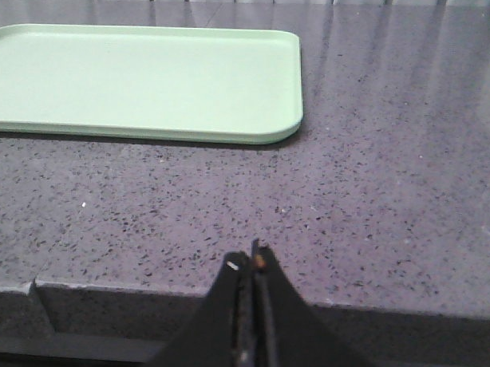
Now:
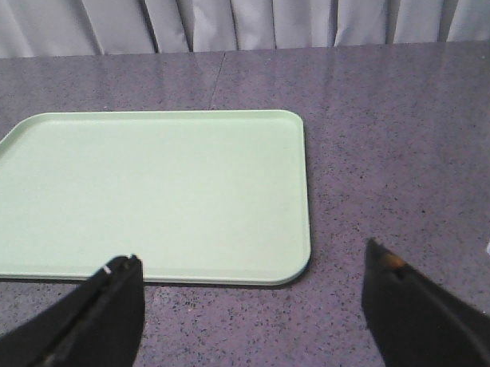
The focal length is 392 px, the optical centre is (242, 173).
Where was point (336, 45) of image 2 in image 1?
[335, 3]
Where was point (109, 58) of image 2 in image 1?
[102, 2]
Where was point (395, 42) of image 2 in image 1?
[394, 4]
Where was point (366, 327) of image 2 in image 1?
[362, 179]
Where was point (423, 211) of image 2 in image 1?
[426, 103]
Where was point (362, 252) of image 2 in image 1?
[360, 128]
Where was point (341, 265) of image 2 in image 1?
[336, 136]
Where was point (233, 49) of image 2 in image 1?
[230, 1]
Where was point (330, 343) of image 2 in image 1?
[321, 189]
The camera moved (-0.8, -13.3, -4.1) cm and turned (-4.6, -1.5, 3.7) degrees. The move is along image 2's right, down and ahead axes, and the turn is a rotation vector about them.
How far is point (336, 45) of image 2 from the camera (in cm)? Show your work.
In image 1: (335, 3)
Lens distortion: small
With the camera's turn undone = (335, 3) rotated by (4.6, 1.5, -3.7) degrees = (337, -43)
Disparity in y = -43 - 45 = -88 px
Pixels from centre = -43 - 173 = -216 px
Depth = (focal length * move down - pixels from centre * move ahead) / disparity = (392 * (-13.3) - (-216) * (-4.1)) / (-88) = (-5213.6 - 885.6) / (-88) = -6099.2 / (-88) = 69.3 cm
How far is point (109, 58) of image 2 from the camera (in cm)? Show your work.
In image 1: (102, 2)
Lens distortion: small
With the camera's turn undone = (102, 2) rotated by (4.6, 1.5, -3.7) degrees = (96, -25)
Disparity in y = -25 - 58 = -83 px
Pixels from centre = -25 - 173 = -198 px
Depth = (focal length * move down - pixels from centre * move ahead) / disparity = (392 * (-13.3) - (-198) * (-4.1)) / (-83) = (-5213.6 - 811.8) / (-83) = -6025.4 / (-83) = 72.6 cm
